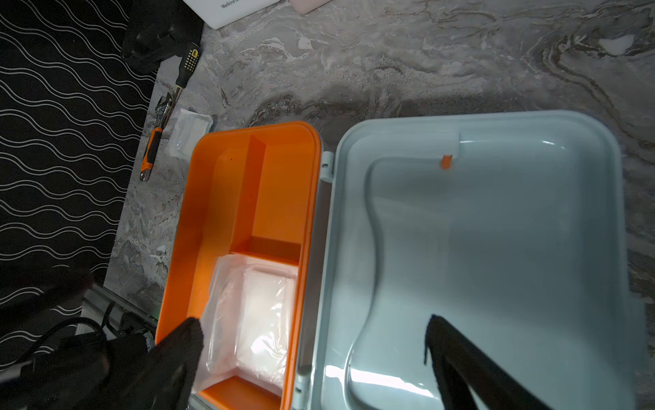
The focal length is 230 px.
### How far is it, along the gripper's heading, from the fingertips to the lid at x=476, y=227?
75mm

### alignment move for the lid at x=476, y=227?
111mm to the right and 0mm up

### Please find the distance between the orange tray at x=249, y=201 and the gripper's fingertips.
157mm

